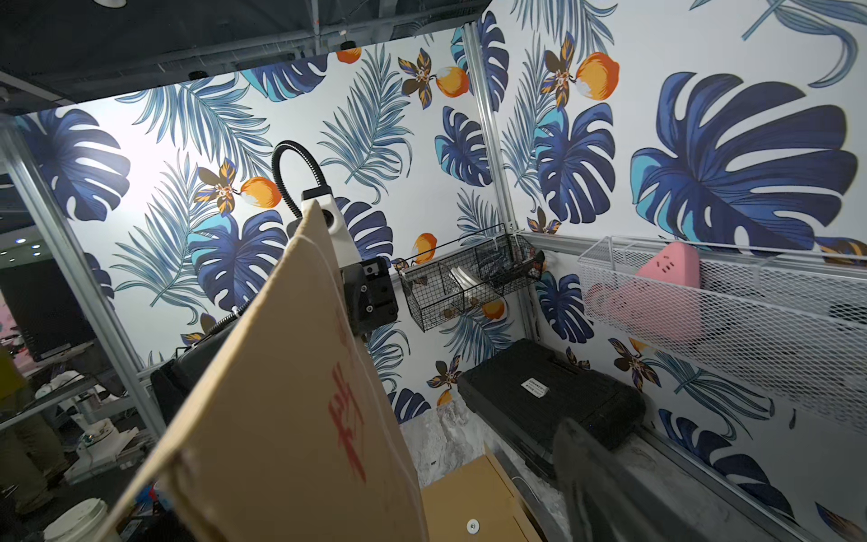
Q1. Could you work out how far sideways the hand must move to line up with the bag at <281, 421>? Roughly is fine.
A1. 4 cm to the left

